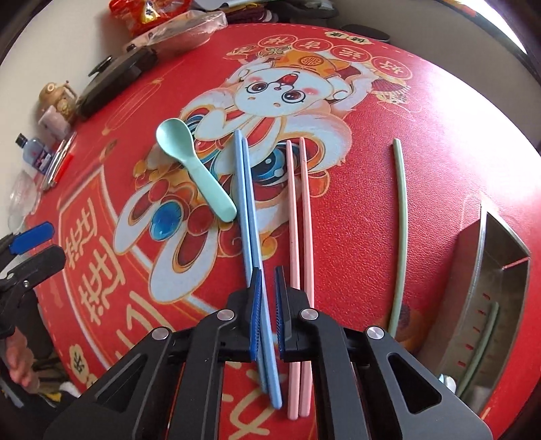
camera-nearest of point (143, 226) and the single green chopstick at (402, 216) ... the single green chopstick at (402, 216)
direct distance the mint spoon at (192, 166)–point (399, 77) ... 12 in
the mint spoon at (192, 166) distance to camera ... 6 in
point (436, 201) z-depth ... 5 in
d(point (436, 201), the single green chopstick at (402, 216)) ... 2 in
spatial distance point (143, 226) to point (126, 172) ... 4 in
